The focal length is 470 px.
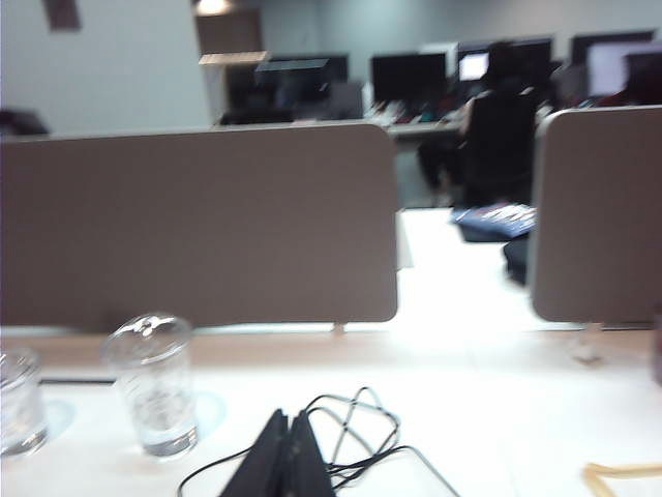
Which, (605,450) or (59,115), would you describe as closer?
(605,450)

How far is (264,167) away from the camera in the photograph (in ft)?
2.202

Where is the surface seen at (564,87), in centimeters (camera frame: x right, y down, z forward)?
(162.0, -113.6, 337.0)

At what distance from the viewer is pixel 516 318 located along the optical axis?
31.35 inches

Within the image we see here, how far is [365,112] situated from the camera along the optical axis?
384.7 cm

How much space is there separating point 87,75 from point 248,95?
5.537ft

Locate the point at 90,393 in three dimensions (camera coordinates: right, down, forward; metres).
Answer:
(-0.350, 0.209, 0.672)

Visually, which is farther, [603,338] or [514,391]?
[603,338]

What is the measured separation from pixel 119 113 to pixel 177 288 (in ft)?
6.571

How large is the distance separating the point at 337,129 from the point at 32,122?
4.622 ft

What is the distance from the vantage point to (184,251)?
737 millimetres

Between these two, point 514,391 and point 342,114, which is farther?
point 342,114

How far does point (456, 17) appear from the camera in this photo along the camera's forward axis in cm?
418.4

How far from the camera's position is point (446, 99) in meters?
3.756

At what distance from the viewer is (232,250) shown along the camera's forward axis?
2.391ft

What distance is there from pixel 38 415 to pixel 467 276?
0.751 m

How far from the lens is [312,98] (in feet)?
12.594

